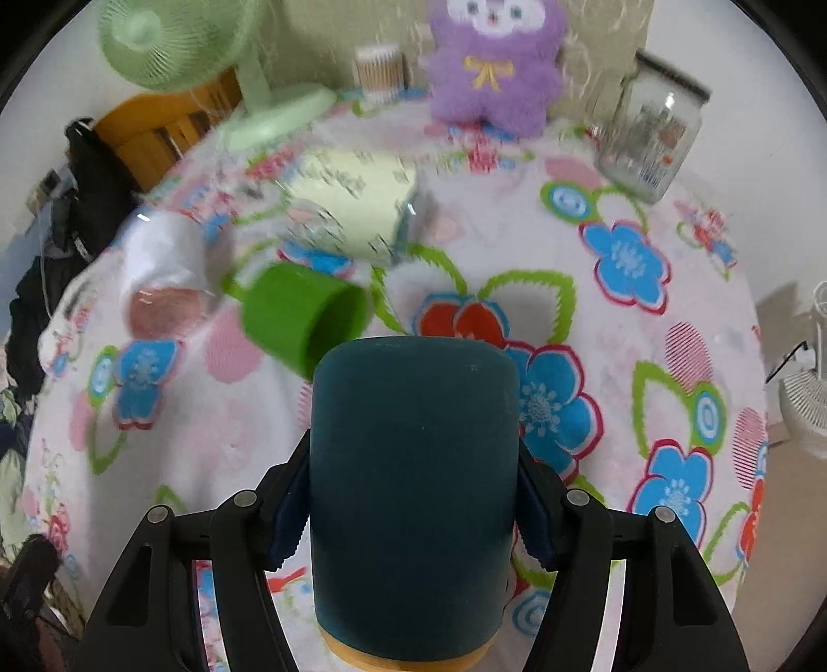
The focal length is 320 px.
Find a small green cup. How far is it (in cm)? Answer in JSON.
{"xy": [297, 311], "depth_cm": 12.8}
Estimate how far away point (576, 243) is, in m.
0.197
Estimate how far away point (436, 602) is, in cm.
7.0
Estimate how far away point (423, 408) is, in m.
0.082
